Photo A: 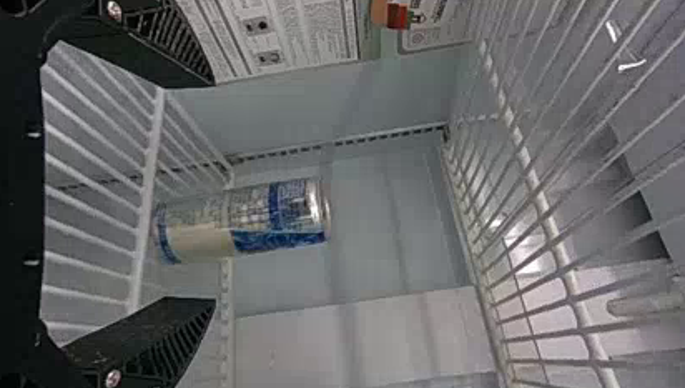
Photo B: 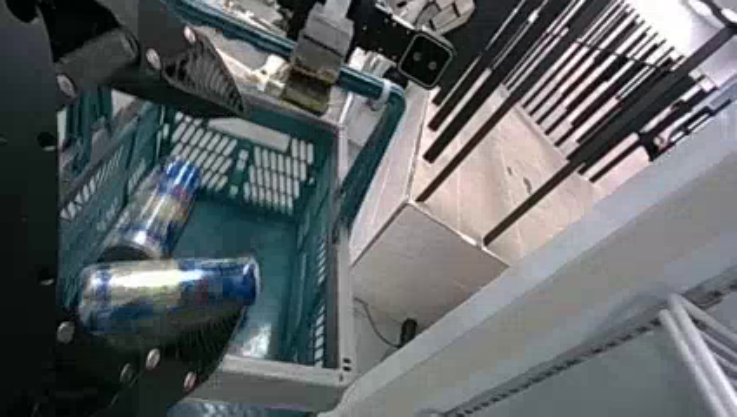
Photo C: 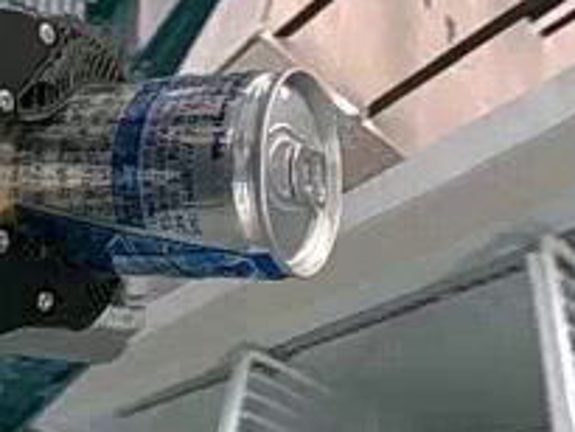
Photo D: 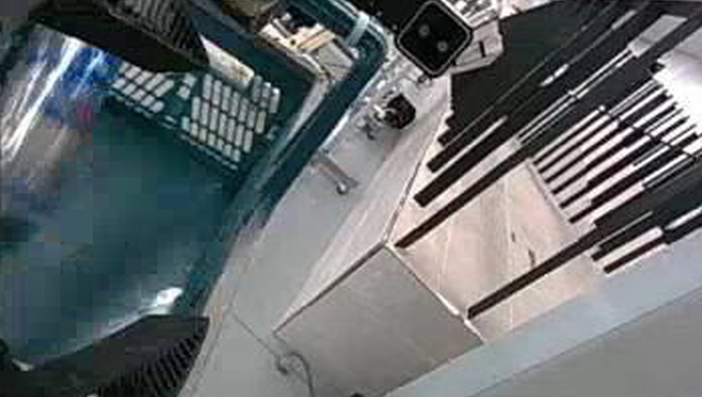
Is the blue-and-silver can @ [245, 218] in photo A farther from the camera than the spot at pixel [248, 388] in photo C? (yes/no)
no
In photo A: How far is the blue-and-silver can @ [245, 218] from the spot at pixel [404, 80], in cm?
about 21.4 centimeters
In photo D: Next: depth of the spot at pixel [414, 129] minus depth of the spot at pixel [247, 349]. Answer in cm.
about 132.1 centimeters
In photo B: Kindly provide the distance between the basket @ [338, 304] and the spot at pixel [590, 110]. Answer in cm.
about 361.6 centimeters
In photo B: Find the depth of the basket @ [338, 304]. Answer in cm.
about 24.7 centimeters
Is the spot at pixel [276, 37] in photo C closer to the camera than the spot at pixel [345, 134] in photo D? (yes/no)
yes
